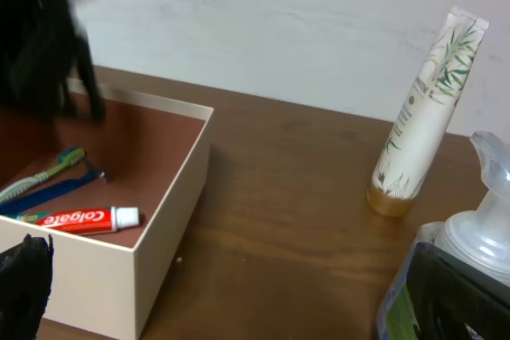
[request] how far is the hand from the bottle near (481, 237) at the finger tips
[reply] around 0.157 m
[request] Are my finger tips less than 0.2 m off from the toothbrush near (68, 159)? (yes/no)
[reply] no
